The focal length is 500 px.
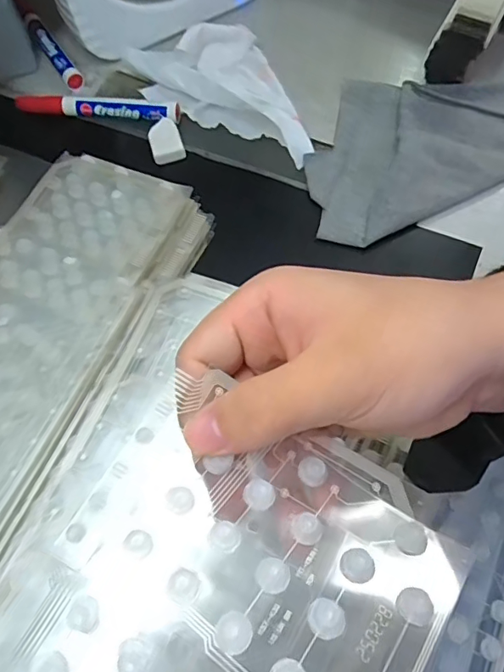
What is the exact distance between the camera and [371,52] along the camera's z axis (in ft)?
1.51

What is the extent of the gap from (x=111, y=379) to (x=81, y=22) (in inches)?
12.69

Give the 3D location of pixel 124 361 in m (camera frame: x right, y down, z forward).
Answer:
(-0.080, 0.016, 0.313)

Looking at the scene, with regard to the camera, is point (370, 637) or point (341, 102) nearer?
point (370, 637)

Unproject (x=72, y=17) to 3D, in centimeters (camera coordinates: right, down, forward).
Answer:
(-15.1, -26.8, 42.1)

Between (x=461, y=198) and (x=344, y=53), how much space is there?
7.65 inches

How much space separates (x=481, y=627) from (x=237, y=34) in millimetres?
470

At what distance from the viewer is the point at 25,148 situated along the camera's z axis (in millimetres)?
500

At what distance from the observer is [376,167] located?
0.40 metres

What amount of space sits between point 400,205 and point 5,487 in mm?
315

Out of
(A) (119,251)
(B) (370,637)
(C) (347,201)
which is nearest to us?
(B) (370,637)

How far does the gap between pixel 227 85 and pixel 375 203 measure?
18.6 cm

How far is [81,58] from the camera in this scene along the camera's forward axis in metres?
0.47

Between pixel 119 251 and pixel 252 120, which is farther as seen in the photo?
pixel 252 120

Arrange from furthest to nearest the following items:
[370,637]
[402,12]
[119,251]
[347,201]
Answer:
1. [402,12]
2. [347,201]
3. [119,251]
4. [370,637]

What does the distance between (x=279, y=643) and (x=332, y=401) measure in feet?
0.23

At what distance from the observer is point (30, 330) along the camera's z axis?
31.2 centimetres

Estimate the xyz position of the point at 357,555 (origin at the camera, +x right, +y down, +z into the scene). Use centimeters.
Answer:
(3.3, 6.8, 15.5)

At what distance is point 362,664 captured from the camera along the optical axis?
0.14 metres

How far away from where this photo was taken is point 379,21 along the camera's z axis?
48.3cm

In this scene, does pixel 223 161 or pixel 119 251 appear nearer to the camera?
pixel 119 251

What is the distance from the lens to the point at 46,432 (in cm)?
28.5

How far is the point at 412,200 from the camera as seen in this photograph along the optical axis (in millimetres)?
368
